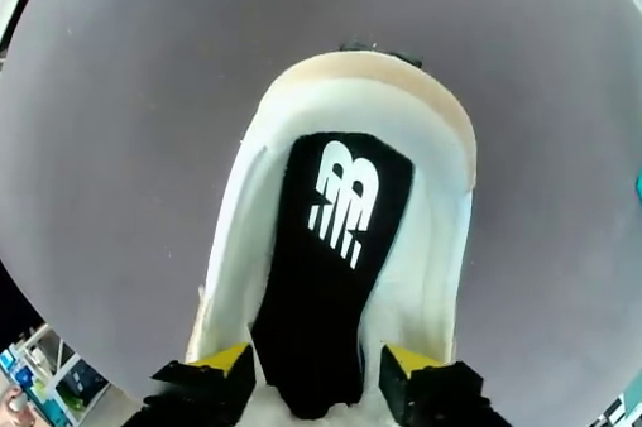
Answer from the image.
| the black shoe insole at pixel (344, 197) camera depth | 12.2 centimeters. |
